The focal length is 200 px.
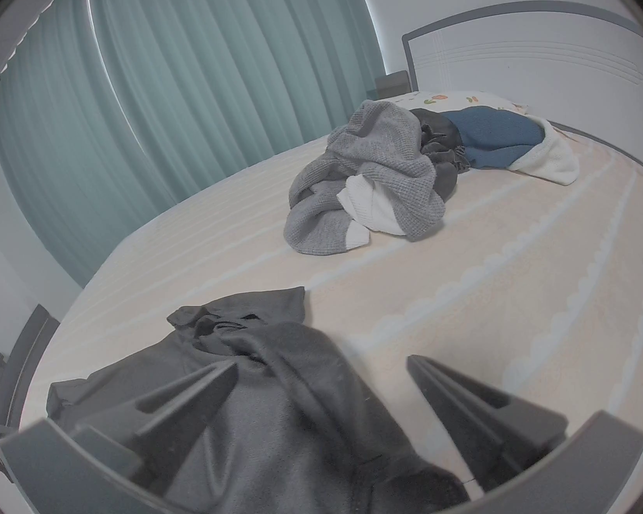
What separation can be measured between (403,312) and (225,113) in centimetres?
141.3

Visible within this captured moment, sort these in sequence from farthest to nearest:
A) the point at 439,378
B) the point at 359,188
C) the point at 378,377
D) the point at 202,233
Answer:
the point at 202,233
the point at 359,188
the point at 378,377
the point at 439,378

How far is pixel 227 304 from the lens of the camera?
0.177 metres

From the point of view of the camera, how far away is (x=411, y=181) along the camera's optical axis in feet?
0.567

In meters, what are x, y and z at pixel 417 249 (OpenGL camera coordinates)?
(0.092, 0.007, -0.184)

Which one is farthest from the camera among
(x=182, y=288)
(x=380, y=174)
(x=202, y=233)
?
(x=202, y=233)

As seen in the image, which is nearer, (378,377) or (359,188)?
(378,377)

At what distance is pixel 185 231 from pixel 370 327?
534 millimetres

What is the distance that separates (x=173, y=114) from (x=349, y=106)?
1.153 metres

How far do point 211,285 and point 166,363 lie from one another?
11.1 cm

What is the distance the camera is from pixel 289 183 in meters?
0.460

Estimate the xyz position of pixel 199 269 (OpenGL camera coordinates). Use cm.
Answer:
(-18.9, -1.9, -28.3)

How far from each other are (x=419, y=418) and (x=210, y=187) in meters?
1.109

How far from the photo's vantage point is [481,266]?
0.145 metres

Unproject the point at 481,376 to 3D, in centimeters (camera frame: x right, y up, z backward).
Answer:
(9.7, -7.1, -9.0)

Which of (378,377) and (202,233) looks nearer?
(378,377)

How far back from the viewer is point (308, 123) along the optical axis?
1.167 metres

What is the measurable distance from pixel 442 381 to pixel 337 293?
11.6 centimetres

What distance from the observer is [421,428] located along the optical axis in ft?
0.270

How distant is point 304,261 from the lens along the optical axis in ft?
0.721

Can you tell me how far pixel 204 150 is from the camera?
1.085m

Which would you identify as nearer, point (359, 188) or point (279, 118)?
point (359, 188)

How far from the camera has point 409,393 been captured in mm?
99
